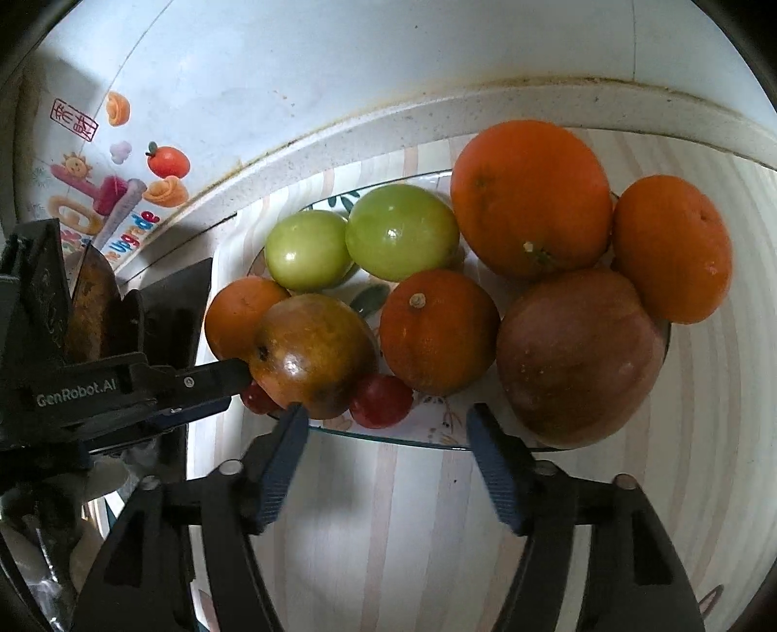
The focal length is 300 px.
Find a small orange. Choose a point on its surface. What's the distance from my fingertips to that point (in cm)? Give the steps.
Where the fingertips would meet: at (390, 412), depth ~ 12.9 cm
Small orange: at (438, 319), depth ~ 10.8 cm
Forward = object depth - fingertip depth = 10.8 - 12.9 = -2.1 cm
Right of the fingertips ~ 1.7 cm
Down from the fingertips ~ -4.0 cm
Total distance = sqrt(forward**2 + right**2 + down**2) = sqrt((-2.1)**2 + 1.7**2 + (-4.0)**2) = 4.8 cm
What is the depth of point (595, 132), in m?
0.153
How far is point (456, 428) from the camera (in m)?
0.134
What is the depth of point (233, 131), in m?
0.203
